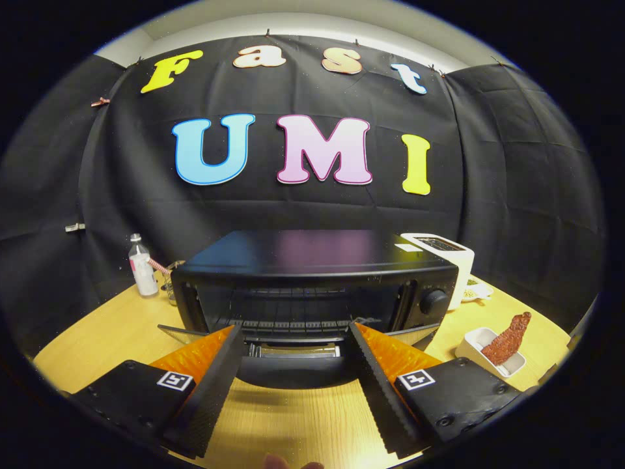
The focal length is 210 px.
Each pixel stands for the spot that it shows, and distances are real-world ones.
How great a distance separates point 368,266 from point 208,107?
84.9 centimetres

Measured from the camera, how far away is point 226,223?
0.71 meters

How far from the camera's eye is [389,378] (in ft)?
0.23

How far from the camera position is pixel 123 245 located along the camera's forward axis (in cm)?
59.4

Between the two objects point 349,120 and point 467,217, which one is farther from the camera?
point 467,217

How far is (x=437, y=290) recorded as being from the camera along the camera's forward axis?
8.38 inches

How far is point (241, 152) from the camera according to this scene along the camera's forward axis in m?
0.68

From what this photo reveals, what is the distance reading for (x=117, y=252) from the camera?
57.6 centimetres

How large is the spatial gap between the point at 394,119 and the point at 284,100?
1.643 ft

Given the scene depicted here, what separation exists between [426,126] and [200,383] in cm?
122.7

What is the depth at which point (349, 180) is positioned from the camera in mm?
785

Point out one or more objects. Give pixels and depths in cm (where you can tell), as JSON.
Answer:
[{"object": "wire rack", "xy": [288, 322]}, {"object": "bottle", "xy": [142, 266], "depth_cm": 42.0}, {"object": "wooden table", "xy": [92, 332]}, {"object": "small plate", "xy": [477, 290]}, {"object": "small white dish", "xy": [477, 342]}, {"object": "white toaster", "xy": [448, 251], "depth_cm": 39.2}]

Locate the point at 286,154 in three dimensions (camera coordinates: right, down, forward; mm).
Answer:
(-90, -331, 717)

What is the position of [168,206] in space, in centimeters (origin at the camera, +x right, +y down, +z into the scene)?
(-51.5, -12.1, 63.8)

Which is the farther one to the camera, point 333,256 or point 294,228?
point 294,228

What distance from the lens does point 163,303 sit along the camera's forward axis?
0.41m

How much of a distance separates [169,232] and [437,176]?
1194 millimetres
